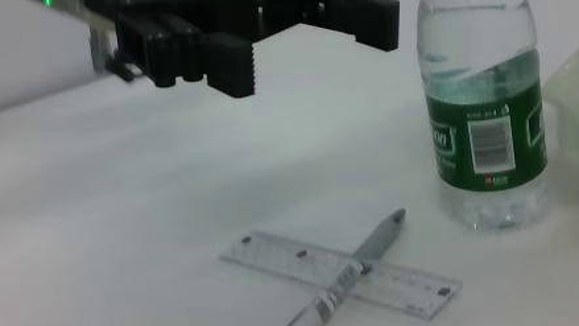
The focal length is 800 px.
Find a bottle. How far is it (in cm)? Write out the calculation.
Position in the image: (476, 37)
Edge pixels: (421, 66), (537, 53)
Size in pixels = sqrt((537 - 421)**2 + (66 - 53)**2) = 117 px
Physical size ~ 5.8 cm
Depth = focal length * physical size / size in pixels = 800 * 5.8 / 117 = 39.7 cm
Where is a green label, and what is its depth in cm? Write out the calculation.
Position in the image: (488, 144)
Edge pixels: (436, 148), (544, 130)
Size in pixels = sqrt((544 - 436)**2 + (148 - 130)**2) = 109 px
Physical size ~ 5.6 cm
Depth = focal length * physical size / size in pixels = 800 * 5.6 / 109 = 41.1 cm
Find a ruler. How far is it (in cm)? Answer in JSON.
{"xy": [413, 292], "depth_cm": 40.7}
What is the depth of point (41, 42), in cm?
78.5
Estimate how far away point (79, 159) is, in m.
0.644
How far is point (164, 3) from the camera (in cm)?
31.1
